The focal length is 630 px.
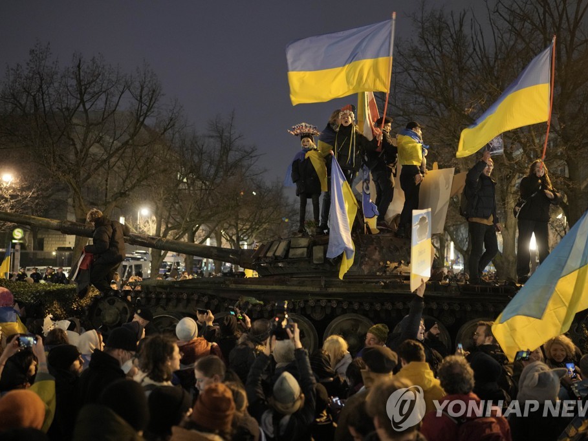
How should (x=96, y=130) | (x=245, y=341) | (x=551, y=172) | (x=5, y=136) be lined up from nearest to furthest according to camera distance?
(x=245, y=341), (x=551, y=172), (x=5, y=136), (x=96, y=130)

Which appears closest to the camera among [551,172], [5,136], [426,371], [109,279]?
[426,371]

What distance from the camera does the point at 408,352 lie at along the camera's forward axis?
4.95m

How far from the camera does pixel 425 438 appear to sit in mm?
3566

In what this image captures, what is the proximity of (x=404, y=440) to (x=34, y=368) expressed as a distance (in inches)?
122

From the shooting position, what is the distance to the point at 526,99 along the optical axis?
10.3 m

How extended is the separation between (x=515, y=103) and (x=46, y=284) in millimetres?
14593

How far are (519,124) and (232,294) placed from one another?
638cm

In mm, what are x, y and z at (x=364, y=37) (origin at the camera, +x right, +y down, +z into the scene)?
(1259, -3263, 11235)

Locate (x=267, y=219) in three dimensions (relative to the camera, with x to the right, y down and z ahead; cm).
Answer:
(-180, -7, 4258)

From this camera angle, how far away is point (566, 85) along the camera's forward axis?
19933mm

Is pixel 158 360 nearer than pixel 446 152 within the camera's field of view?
Yes

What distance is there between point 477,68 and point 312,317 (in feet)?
49.4

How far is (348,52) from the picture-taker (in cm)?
1129

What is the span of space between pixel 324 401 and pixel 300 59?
26.8ft

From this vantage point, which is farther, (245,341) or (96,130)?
(96,130)

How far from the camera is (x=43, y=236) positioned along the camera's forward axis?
2101 inches

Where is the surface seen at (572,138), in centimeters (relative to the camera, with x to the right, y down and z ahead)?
(875, -259, 1979)

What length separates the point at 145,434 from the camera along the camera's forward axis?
3.64 metres

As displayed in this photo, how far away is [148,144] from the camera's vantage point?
27645mm

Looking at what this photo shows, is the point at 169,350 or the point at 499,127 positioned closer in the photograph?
the point at 169,350

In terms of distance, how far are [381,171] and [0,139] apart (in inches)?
880

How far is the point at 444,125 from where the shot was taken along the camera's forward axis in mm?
23945
